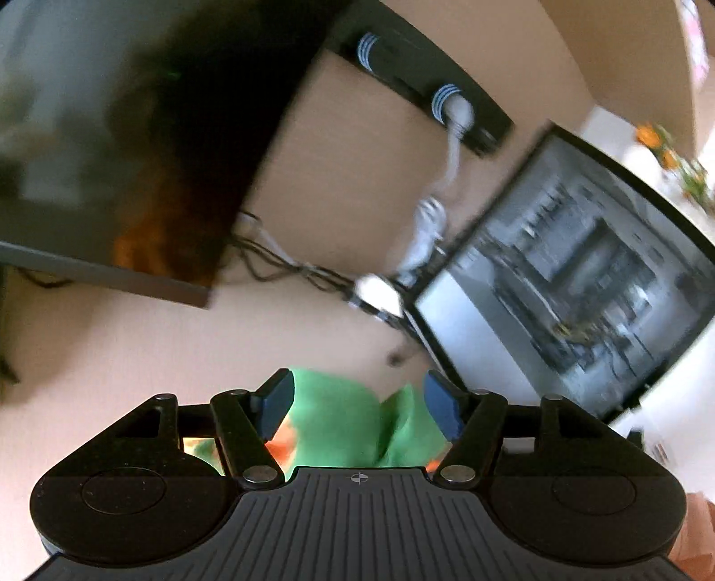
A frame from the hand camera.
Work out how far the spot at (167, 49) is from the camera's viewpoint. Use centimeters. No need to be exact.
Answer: 12 cm.
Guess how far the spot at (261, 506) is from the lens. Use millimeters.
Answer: 51 mm.
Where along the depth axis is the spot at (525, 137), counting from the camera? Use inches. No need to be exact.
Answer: 19 in.
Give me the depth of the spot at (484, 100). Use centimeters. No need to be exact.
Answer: 40 cm.
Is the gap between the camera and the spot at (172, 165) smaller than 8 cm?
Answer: No.
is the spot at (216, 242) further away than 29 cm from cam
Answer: No.
